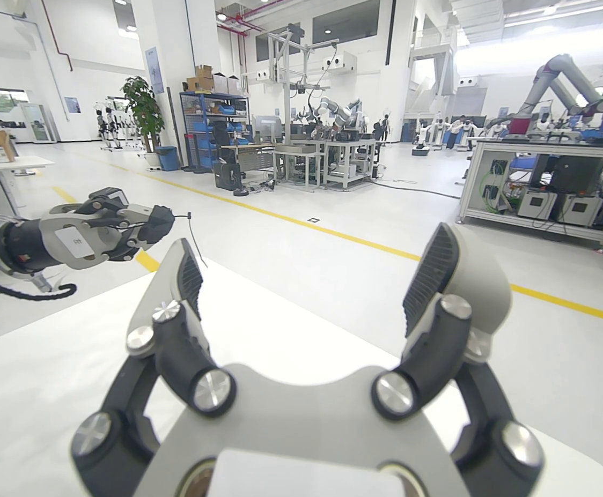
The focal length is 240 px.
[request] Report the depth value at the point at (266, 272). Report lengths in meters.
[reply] Approximately 1.98m.
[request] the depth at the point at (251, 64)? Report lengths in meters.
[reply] Approximately 6.24m.
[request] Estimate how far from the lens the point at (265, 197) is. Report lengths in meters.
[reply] The camera is 3.72m from the point at (265, 197).
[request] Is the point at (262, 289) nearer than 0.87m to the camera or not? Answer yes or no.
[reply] Yes.
